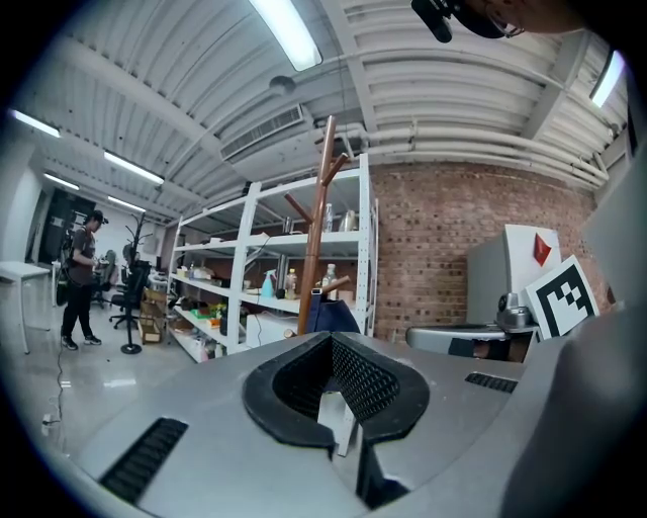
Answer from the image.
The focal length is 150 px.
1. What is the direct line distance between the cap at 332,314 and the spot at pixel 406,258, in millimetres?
1210
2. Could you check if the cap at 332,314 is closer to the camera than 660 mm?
Yep.
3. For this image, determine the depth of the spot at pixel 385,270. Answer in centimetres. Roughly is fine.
133
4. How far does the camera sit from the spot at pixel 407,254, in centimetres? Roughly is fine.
128
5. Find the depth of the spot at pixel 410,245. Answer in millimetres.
1281
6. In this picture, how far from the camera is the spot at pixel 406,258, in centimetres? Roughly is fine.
127
